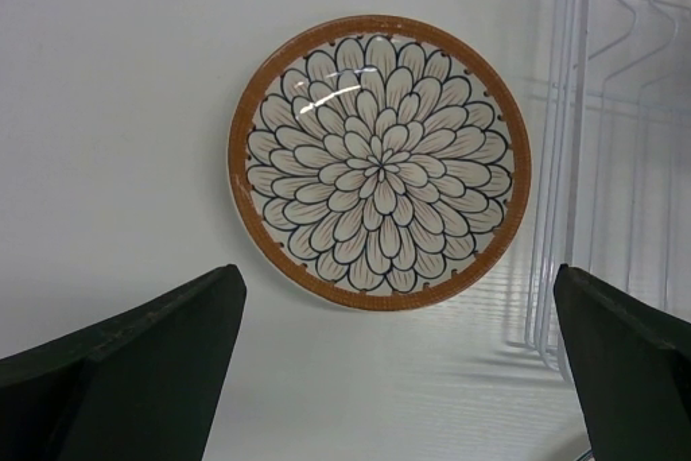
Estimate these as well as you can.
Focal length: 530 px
Does the plate at x=380, y=162 fit in 10 in of space side to side? True or false? -> True.
From this vantage point, how far off is the plate at x=380, y=162? -> Roughly 15.0 in.
Please tell me the depth of the dish rack at x=688, y=190 as seen from the camera. -> Roughly 16.9 in.
